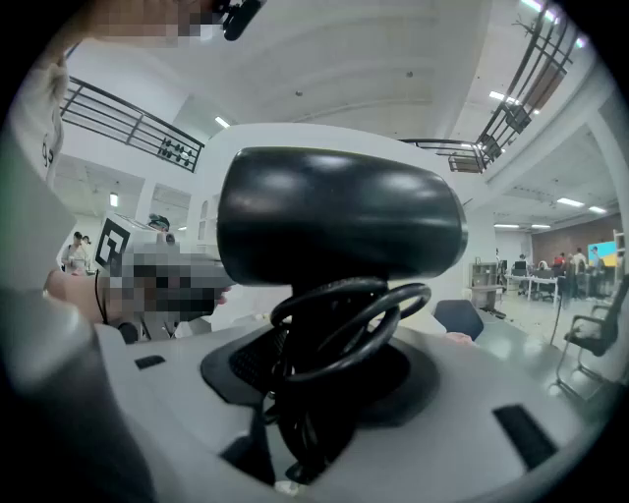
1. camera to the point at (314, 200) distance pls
6.8 centimetres, roughly.
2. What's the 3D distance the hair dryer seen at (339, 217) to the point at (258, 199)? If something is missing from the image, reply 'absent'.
I get 3.9 centimetres.
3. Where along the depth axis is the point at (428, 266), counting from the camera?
Looks like 8.3 centimetres.
